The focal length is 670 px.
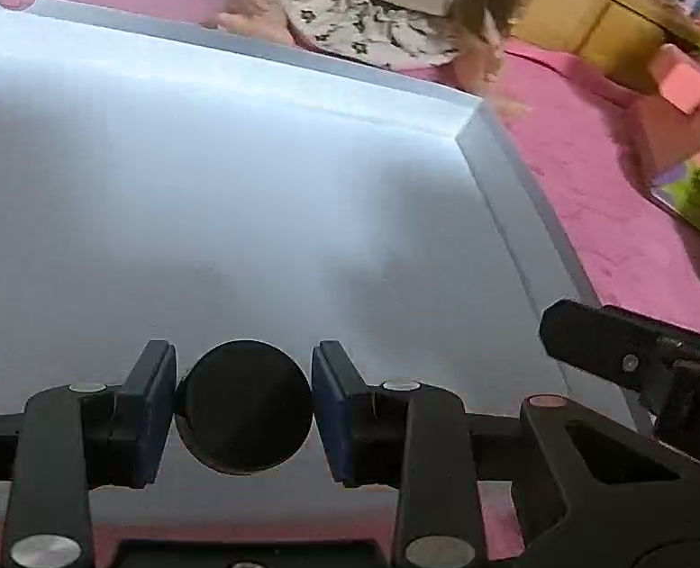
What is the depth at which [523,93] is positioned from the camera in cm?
49.8

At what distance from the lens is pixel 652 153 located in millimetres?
483

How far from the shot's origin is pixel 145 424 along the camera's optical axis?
0.323ft

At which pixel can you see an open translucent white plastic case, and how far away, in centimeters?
(160, 187), 26.5 centimeters

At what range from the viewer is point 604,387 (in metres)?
0.29

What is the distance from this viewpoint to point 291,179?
0.30 m

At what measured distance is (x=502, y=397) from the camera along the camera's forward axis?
0.28 m

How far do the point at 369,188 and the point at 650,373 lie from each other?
0.19 meters

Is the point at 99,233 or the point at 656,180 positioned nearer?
the point at 99,233

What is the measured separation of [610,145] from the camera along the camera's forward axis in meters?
0.51

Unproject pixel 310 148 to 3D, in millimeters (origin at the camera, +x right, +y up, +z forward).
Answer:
(-19, 66, 325)

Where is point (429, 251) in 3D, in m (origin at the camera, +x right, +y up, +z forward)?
(0.038, 0.015, 0.319)

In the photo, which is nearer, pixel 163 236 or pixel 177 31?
pixel 163 236

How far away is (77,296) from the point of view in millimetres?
218

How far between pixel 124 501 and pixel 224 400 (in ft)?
0.25

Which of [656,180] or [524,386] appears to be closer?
[524,386]

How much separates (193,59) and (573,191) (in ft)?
0.88

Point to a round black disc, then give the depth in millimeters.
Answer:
(246, 419), 134 millimeters

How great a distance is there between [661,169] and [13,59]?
438 millimetres
